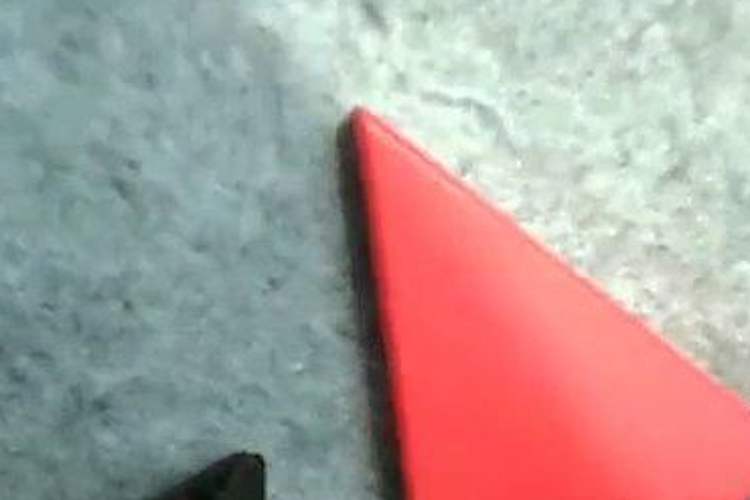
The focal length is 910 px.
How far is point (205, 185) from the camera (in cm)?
11.3
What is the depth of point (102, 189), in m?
0.113
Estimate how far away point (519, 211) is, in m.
0.116
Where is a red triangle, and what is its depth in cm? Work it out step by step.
Position in the image: (572, 456)
Edge pixels: (401, 452), (745, 406)
Size in pixels = √((745 - 401)² + (452 - 406)²) = 347 px
Actual size ≈ 4.4 cm
Distance from the camera = focal length × actual size / size in pixels = 910 × 4.4 / 347 = 11.5 cm
